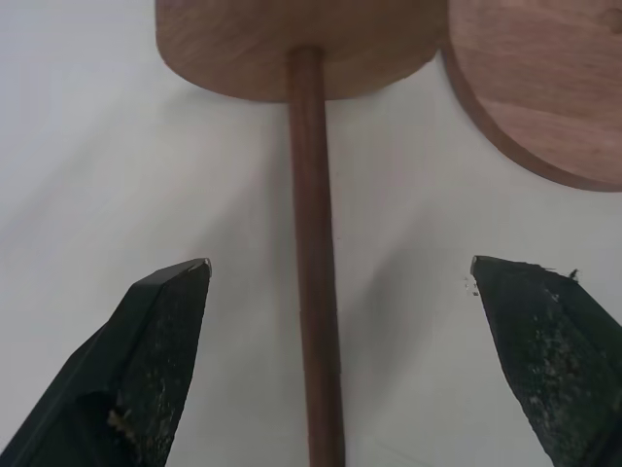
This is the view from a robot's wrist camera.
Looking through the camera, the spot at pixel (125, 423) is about 6.0 cm away.
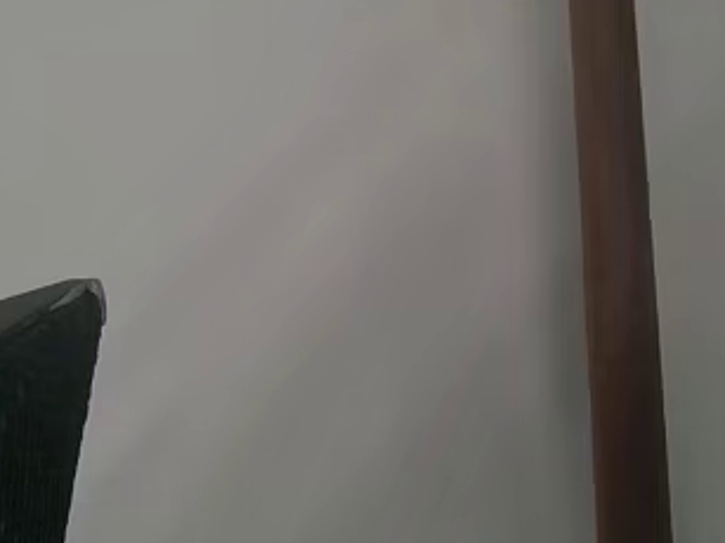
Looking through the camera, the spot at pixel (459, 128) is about 19.7 cm away.
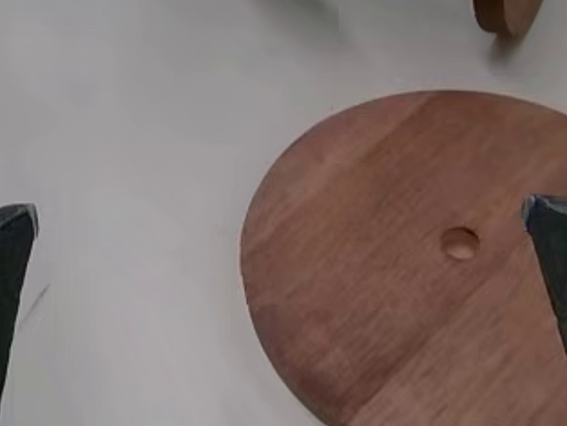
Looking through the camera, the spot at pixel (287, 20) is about 31.9 cm away.
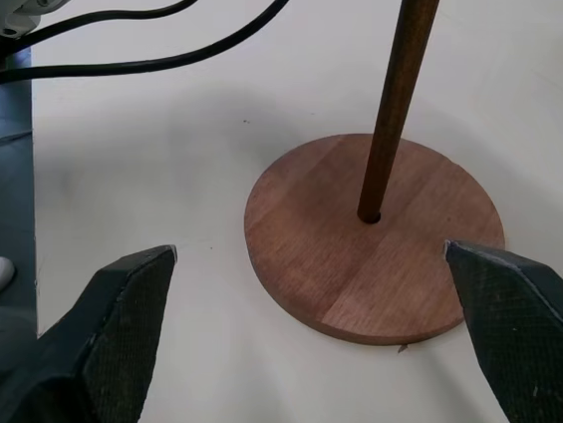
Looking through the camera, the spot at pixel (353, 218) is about 21.6 cm away.
